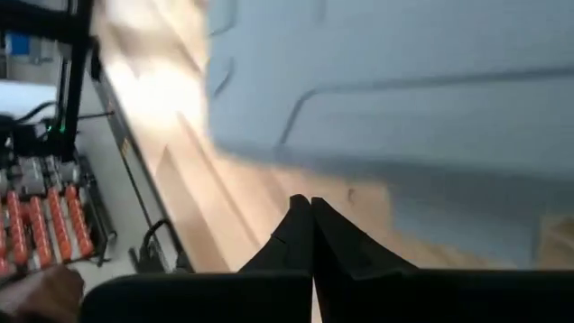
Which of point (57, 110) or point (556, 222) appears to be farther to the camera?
point (57, 110)

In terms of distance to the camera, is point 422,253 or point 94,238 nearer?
point 422,253

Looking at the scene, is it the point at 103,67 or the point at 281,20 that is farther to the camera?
the point at 103,67

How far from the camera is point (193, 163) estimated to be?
0.240 m

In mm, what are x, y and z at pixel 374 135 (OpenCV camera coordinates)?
(39, -12, 132)

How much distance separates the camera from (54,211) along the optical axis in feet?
11.022

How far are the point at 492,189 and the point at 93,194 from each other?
13.792ft

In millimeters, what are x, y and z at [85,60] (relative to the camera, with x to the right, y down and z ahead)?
(-318, -159, 456)

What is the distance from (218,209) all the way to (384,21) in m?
0.162

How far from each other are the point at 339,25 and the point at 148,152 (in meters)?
0.243

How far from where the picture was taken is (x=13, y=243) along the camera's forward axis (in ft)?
10.263

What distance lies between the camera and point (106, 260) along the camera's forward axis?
3264mm

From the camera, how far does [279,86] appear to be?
16.7 centimetres

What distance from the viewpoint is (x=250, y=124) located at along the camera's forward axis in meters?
0.187

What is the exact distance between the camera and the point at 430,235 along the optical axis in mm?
119

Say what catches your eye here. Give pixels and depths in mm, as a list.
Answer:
- case [404,72]: 120 mm

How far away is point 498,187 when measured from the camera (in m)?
0.102

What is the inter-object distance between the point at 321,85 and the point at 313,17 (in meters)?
0.035
